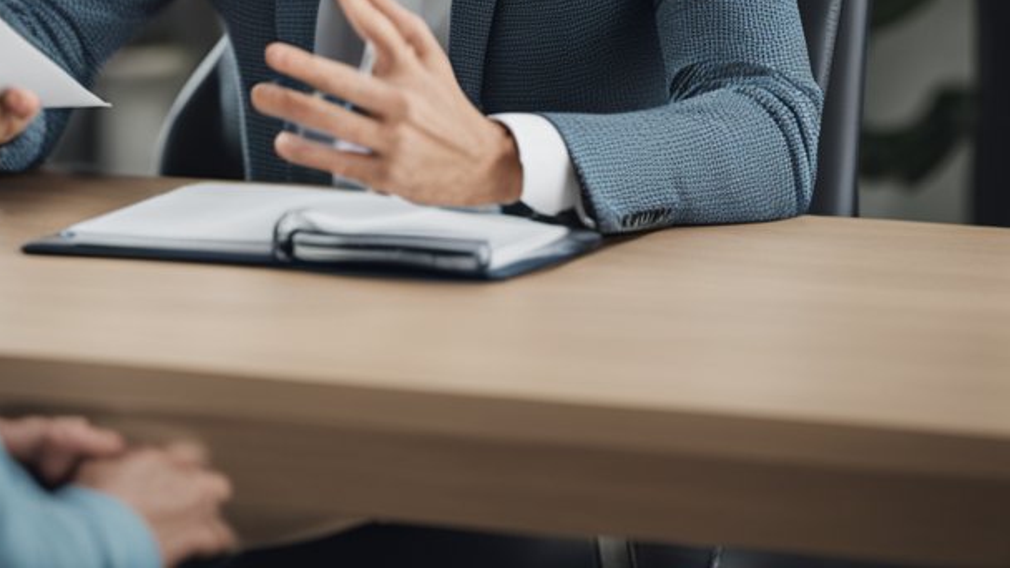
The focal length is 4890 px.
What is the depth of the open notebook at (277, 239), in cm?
273.3
